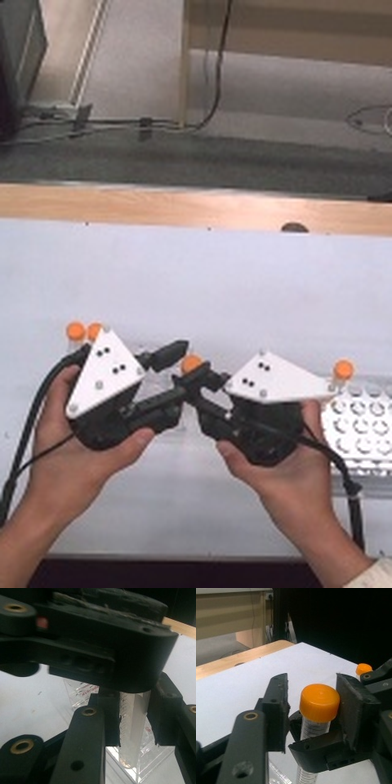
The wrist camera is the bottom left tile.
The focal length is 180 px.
[request] depth from camera for the point at (141,723)
Answer in cm. A rough figure will do. Write numbers in words.
[reply] Nine centimetres.
[request] depth from camera for the point at (182,732)
Answer in cm. A rough figure will do. Write numbers in words.
[reply] Seven centimetres.
[request] depth from camera for the point at (101,723)
Answer in cm. A rough figure will do. Write numbers in words.
[reply] Seven centimetres.
[request] depth from camera for the point at (136,740)
Answer in cm. A rough figure will do. Write numbers in words.
[reply] Ten centimetres.
